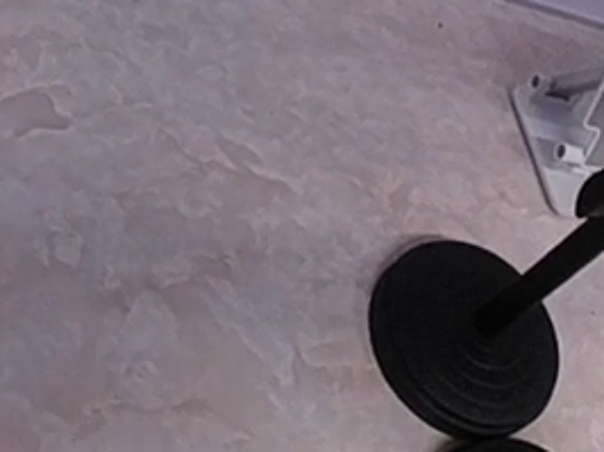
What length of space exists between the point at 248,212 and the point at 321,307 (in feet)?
0.202

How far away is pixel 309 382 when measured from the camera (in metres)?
0.371

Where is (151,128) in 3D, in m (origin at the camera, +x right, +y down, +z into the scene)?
(-0.079, -0.050, 0.412)

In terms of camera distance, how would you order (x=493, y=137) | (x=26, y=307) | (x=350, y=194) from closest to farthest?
1. (x=26, y=307)
2. (x=350, y=194)
3. (x=493, y=137)

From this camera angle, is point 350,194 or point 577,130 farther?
point 577,130

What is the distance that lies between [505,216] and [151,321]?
0.785 feet

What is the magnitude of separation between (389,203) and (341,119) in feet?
0.200

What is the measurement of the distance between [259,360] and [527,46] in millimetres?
372

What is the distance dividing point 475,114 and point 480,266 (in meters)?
0.142

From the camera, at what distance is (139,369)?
34.0 centimetres

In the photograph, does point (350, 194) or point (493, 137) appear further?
point (493, 137)

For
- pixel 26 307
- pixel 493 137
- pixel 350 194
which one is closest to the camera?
pixel 26 307

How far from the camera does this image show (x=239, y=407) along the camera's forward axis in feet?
1.148

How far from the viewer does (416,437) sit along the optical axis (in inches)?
14.89

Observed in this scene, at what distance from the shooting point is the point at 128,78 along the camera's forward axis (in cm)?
42.3

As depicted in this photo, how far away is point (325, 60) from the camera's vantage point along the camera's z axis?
496 millimetres

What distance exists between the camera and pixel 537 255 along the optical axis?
0.482 meters

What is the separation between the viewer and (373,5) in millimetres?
552

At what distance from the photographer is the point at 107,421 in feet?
1.053

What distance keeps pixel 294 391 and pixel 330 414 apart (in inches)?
0.79

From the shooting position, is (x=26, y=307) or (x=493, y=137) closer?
(x=26, y=307)

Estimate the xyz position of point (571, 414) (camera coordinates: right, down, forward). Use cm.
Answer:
(14.9, 10.7, 42.4)

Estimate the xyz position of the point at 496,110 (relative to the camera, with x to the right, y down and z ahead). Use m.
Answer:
(0.135, -0.079, 0.543)
